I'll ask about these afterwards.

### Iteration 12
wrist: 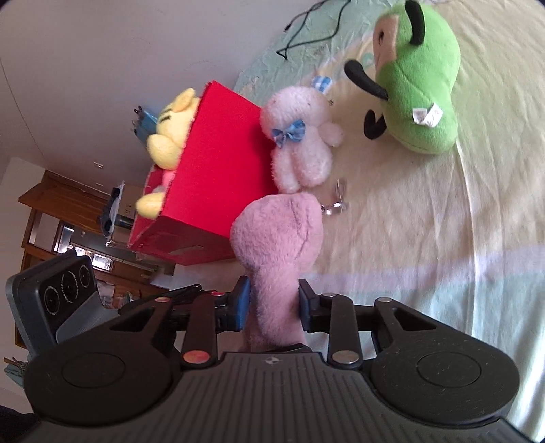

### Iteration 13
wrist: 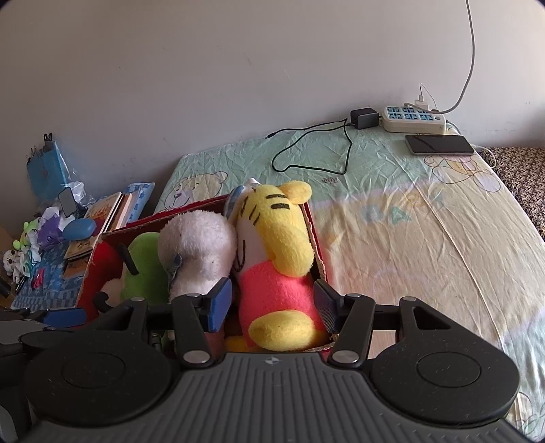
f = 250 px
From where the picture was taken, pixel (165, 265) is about 21.6cm away.
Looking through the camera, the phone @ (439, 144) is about 46.9cm away.
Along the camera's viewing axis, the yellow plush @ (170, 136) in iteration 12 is 25.2cm out.
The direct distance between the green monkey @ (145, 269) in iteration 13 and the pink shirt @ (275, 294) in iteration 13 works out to 13.2cm.
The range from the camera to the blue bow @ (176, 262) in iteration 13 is 20.2cm.
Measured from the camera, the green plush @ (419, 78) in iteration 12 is 12.2cm away.
